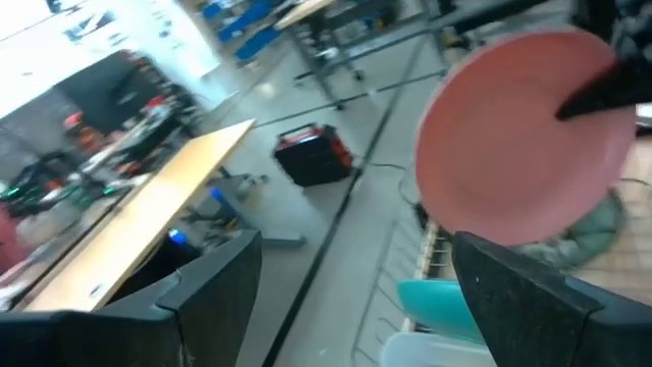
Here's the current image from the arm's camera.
width (the pink plate) - 176 mm
the pink plate camera depth - 325 mm
